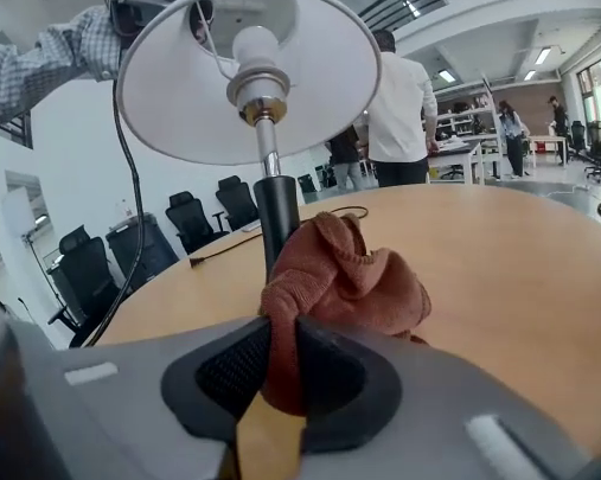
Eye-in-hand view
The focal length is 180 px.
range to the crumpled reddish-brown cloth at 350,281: 11.7 centimeters
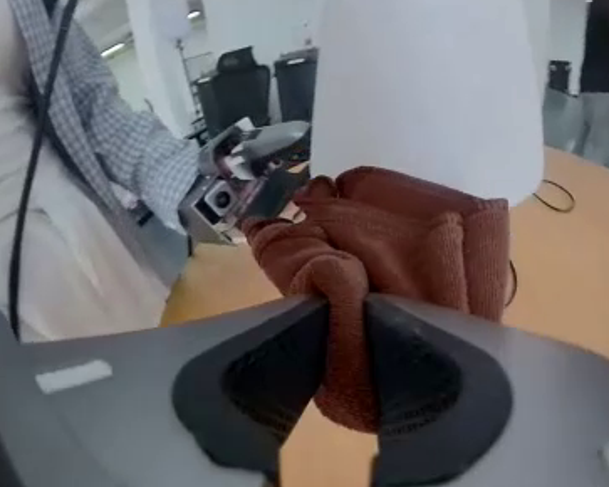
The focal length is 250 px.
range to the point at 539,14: 114.7 centimeters
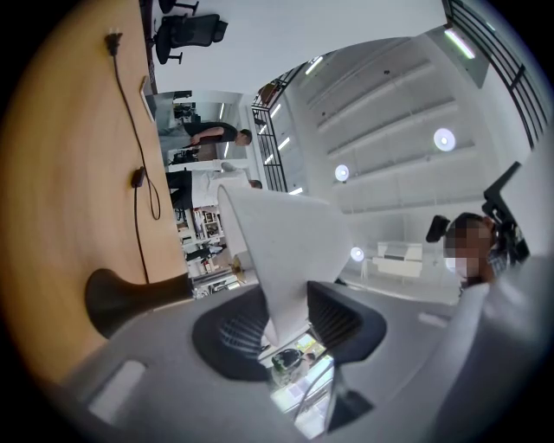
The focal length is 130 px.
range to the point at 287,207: 12.8 centimeters
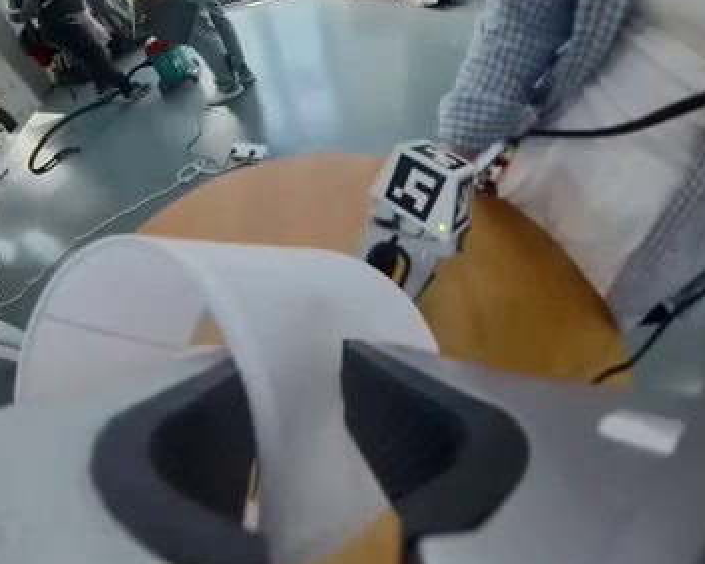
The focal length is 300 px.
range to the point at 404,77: 154.7 centimeters
